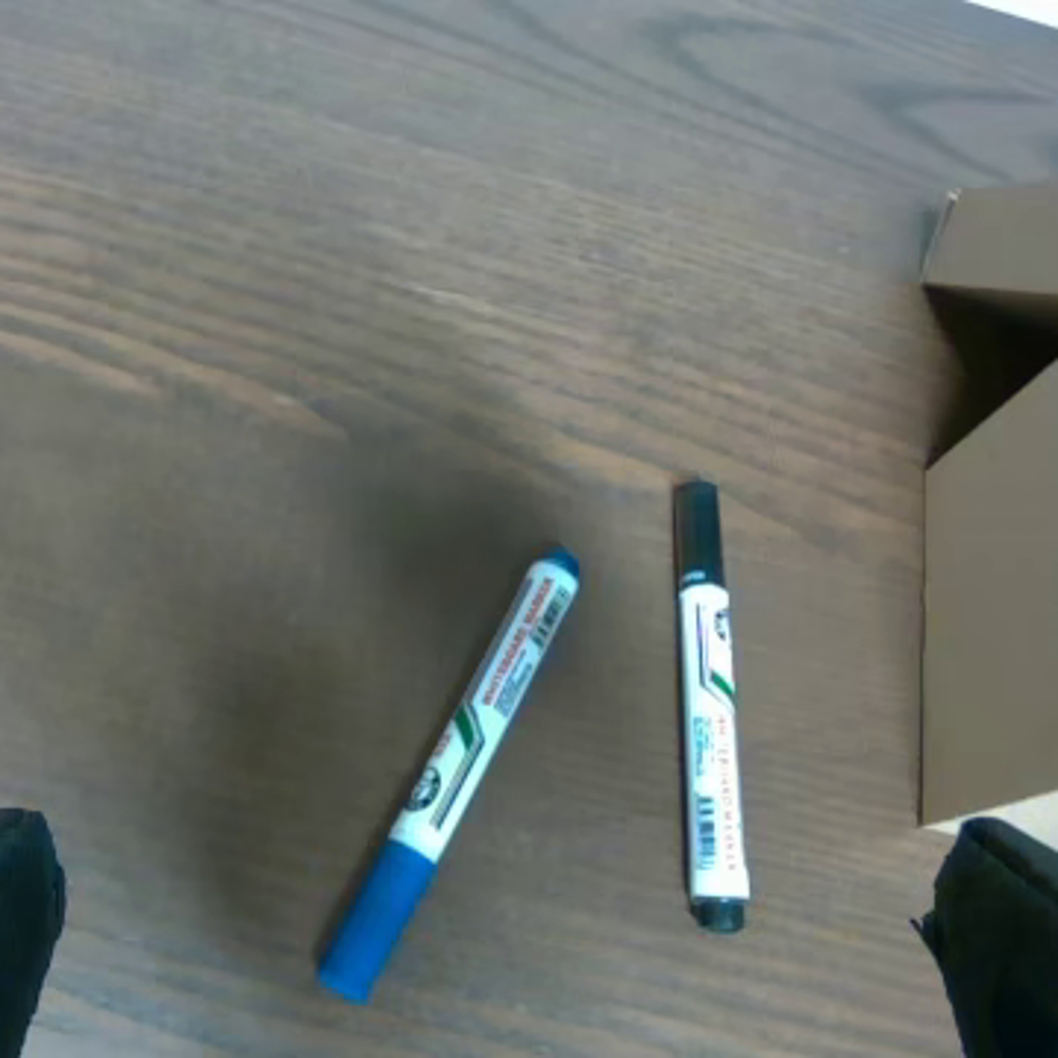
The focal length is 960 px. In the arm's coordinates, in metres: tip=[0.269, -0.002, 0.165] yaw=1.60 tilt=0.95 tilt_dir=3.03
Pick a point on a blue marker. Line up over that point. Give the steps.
Blue marker: at (398, 883)
Going straight down, the gripper lands at: (355, 961)
Error right in the picture ≈ 0.010 m
Error up in the picture ≈ 0.020 m
Picture right, in the arm's axes = (cos(yaw), sin(yaw)) = (cos(1.60), sin(1.60)) = (-0.029, 1.000)
Picture up, in the arm's axes = (-sin(yaw), cos(yaw)) = (-1.000, -0.029)
Move = error right × picture right + error up × picture up = 0.010 × (-0.029, 1.000) + 0.020 × (-1.000, -0.029) = (-0.020, 0.009) m
Goal = tip + move = (0.269, -0.002) + (-0.020, 0.009) = (0.249, 0.007) m
Distance to move = √((-0.020)² + 0.009²) = 0.022 m
Lined up already (within 0.02 m)? 0.022 ≥ 0.02, so no
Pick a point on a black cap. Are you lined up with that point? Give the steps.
Black cap: at (697, 498)
Going straight down, the gripper lands at: (355, 961)
Error right in the picture ≈ 0.103 m
Error up in the picture ≈ 0.145 m
Picture right, in the arm's axes = (cos(yaw), sin(yaw)) = (cos(1.60), sin(1.60)) = (-0.029, 1.000)
Picture up, in the arm's axes = (-sin(yaw), cos(yaw)) = (-1.000, -0.029)
Move = error right × picture right + error up × picture up = 0.103 × (-0.029, 1.000) + 0.145 × (-1.000, -0.029) = (-0.148, 0.099) m
Goal = tip + move = (0.269, -0.002) + (-0.148, 0.099) = (0.121, 0.097) m
Distance to move = √((-0.148)² + 0.099²) = 0.178 m
Lined up (within 0.02 m)? 0.178 ≥ 0.02, so no
